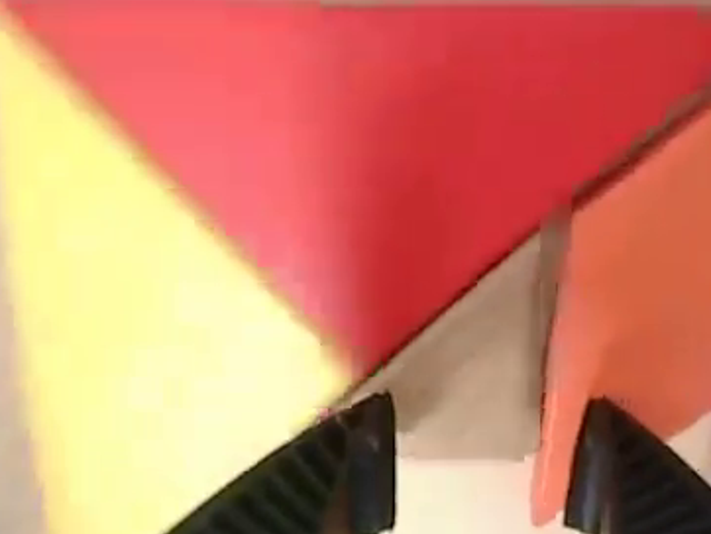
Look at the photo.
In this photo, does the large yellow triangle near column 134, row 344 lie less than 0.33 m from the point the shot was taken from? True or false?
true
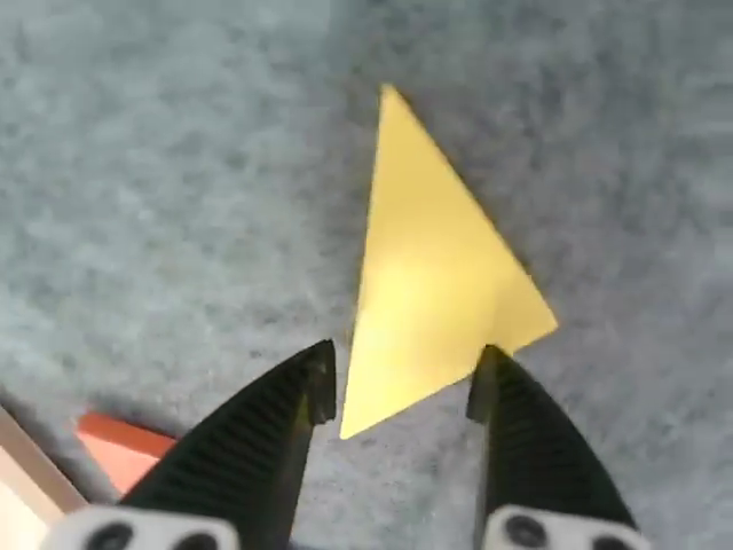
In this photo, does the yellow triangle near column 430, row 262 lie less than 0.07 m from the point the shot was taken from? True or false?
false
